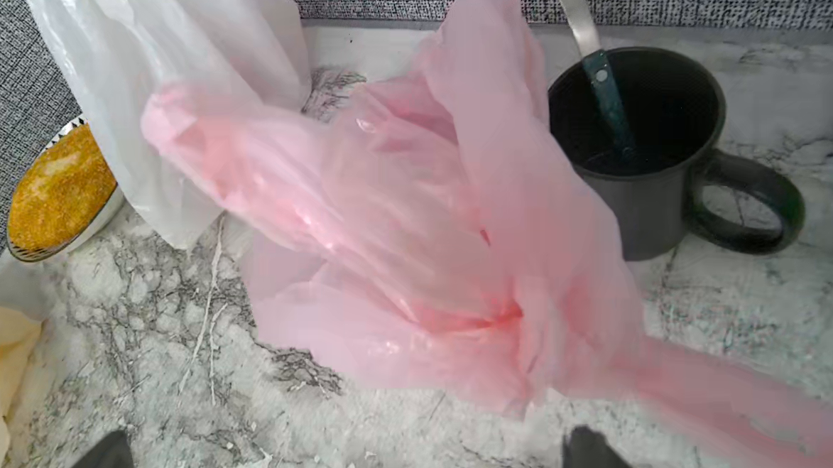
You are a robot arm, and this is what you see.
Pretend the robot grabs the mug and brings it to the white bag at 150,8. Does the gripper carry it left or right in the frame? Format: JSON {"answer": "left"}
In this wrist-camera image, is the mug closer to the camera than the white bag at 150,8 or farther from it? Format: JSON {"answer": "closer"}
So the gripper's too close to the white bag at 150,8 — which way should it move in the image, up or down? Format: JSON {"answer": "down"}
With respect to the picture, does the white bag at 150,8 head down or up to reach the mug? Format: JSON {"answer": "down"}
